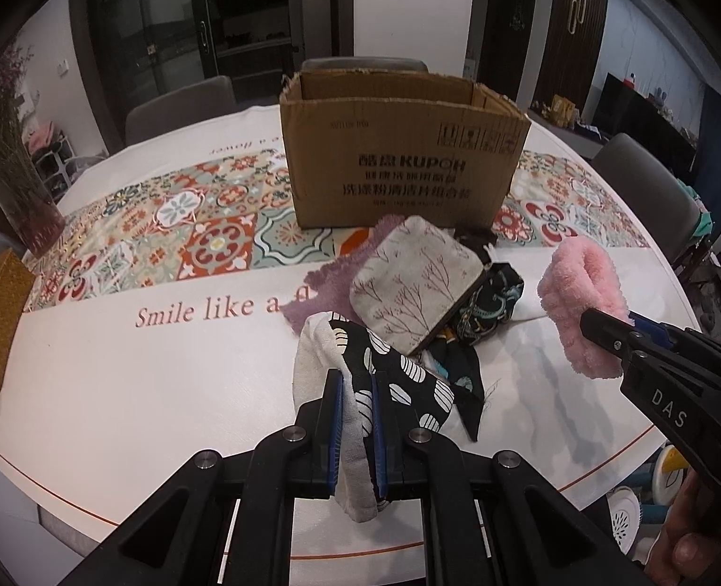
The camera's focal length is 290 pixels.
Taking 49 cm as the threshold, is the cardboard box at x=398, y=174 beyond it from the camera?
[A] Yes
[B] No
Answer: [B] No
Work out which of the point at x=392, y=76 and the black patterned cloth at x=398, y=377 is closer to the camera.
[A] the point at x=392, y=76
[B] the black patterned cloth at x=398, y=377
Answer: [B] the black patterned cloth at x=398, y=377
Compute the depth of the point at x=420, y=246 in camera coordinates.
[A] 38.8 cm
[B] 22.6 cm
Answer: [B] 22.6 cm
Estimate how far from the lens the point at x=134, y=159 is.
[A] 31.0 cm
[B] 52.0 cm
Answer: [B] 52.0 cm
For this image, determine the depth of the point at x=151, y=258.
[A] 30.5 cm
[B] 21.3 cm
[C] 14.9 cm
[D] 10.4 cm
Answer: [A] 30.5 cm
